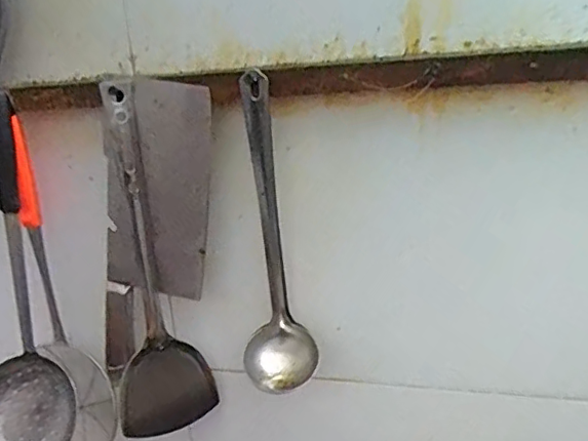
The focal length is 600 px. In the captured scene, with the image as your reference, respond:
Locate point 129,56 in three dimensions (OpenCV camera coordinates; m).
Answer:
(-0.149, -0.149, 0.542)

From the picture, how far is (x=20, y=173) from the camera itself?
58.3cm

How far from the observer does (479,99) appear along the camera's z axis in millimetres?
465

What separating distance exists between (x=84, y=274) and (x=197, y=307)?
0.143 meters

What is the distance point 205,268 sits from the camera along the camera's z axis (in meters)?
0.560

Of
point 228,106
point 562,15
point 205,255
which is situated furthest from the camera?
point 205,255

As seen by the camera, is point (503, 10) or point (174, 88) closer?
point (503, 10)

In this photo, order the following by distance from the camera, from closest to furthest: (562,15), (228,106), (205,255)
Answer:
1. (562,15)
2. (228,106)
3. (205,255)

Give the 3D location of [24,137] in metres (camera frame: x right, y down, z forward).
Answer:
(-0.259, -0.079, 0.574)

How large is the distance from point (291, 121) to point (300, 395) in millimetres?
311

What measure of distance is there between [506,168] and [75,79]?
391mm

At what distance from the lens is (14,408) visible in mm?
608

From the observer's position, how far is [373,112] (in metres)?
0.486

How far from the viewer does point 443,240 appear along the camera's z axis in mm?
532

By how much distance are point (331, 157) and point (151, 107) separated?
16.3cm

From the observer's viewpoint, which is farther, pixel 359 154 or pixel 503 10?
pixel 359 154

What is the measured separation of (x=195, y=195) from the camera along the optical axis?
533mm

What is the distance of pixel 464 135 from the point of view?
484mm

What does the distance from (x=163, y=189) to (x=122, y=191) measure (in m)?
0.037

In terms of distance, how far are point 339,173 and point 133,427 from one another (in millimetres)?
316

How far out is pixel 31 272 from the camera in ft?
2.005

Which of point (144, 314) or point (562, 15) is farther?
point (144, 314)

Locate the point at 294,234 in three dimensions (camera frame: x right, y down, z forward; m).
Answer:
(0.000, 0.012, 0.535)
